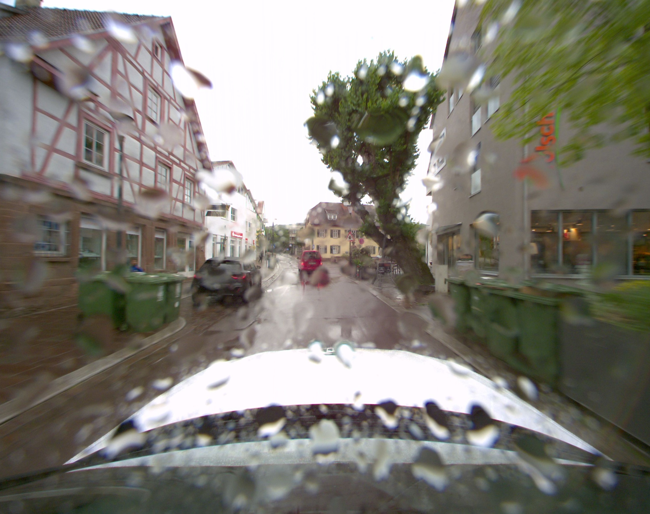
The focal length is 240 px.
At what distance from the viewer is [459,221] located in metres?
13.6

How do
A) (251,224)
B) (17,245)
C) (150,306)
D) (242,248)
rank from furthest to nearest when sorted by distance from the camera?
(251,224) > (242,248) > (17,245) > (150,306)

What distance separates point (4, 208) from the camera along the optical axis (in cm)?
533

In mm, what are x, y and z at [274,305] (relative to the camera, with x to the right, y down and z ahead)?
(-1703, 1530, 7553)

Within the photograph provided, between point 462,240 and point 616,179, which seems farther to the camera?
point 462,240

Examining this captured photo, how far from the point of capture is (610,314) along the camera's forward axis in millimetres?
2093

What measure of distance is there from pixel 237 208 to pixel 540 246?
93.8ft

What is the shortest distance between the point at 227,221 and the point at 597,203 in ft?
92.4

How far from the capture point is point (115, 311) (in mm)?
4860

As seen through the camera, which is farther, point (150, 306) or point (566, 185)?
point (566, 185)

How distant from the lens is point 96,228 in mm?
7558

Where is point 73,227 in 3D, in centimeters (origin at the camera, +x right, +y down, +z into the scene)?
(-707, -77, 671)

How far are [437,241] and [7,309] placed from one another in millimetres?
19226

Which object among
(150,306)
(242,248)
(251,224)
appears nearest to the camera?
(150,306)

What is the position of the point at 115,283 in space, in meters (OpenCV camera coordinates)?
(-4.26, 0.55, 4.83)

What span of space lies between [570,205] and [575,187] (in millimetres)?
676

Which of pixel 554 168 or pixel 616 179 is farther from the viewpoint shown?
pixel 616 179

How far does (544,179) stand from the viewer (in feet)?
28.5

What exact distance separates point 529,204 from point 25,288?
1475cm

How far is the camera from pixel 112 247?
793 cm

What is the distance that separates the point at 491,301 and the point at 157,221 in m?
11.7

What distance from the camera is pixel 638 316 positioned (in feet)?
6.19

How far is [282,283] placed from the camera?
13.0m
